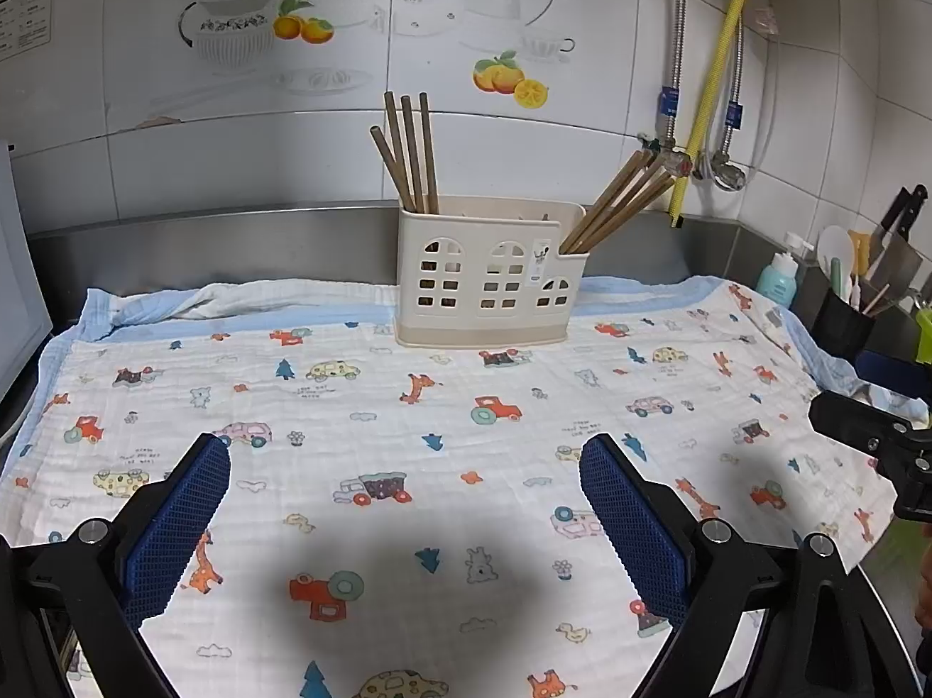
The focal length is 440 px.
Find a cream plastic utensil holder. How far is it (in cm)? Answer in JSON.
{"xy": [484, 276], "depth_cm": 41.1}
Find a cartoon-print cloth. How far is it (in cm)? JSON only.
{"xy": [405, 586], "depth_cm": 23.0}
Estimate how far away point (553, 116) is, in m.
0.489
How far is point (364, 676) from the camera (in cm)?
17.7
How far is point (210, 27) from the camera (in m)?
0.362
